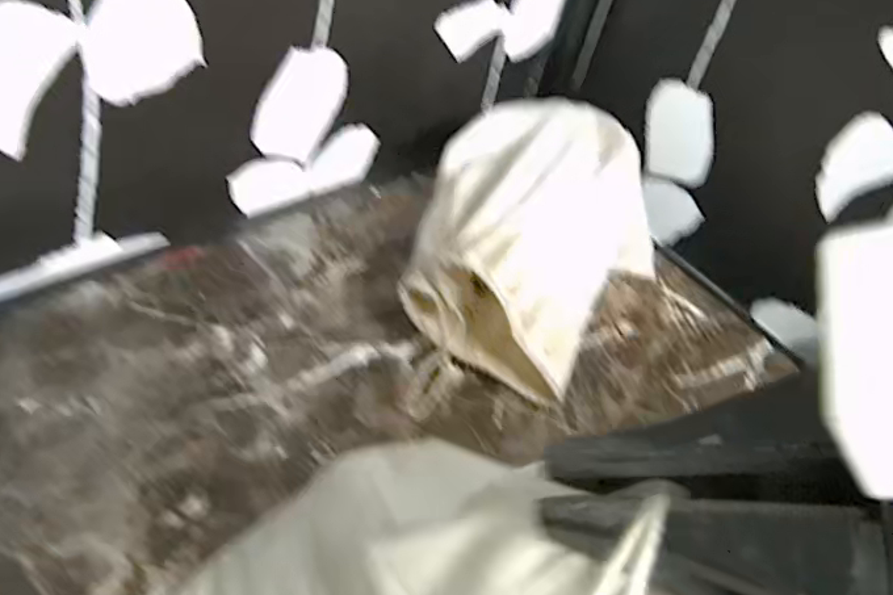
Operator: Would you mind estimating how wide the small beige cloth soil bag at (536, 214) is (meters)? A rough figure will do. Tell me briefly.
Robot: Approximately 0.14 m.
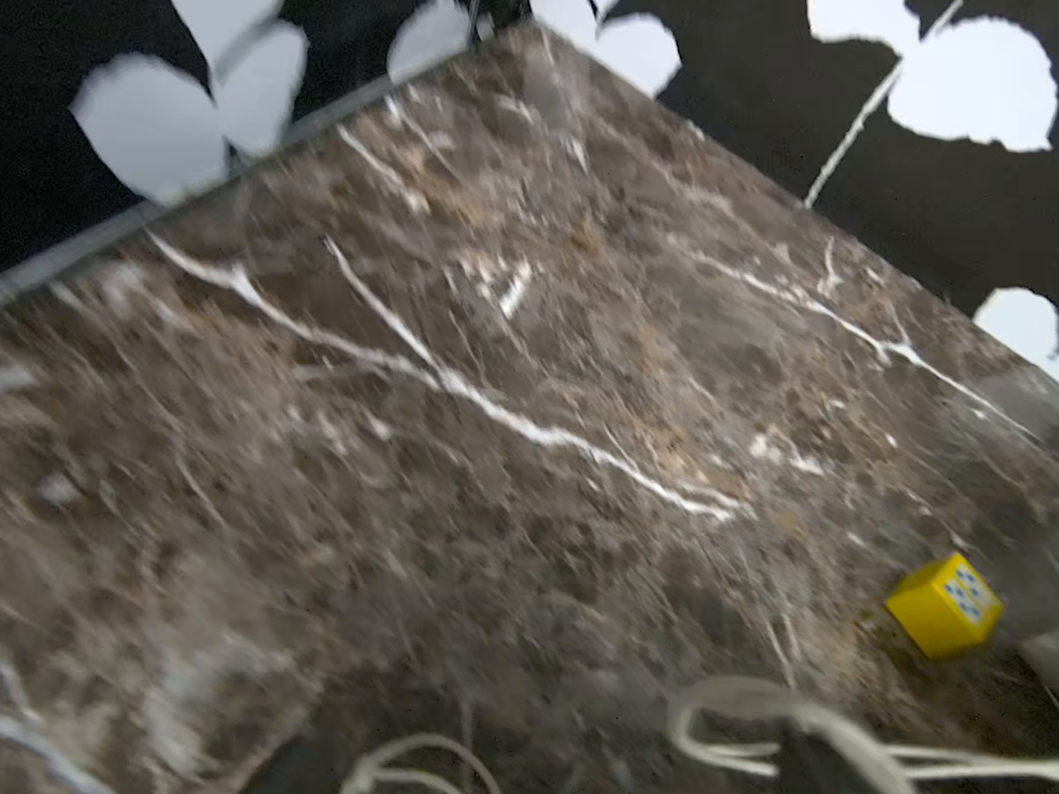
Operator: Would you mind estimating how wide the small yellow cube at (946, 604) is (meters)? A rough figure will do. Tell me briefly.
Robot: Approximately 0.04 m.
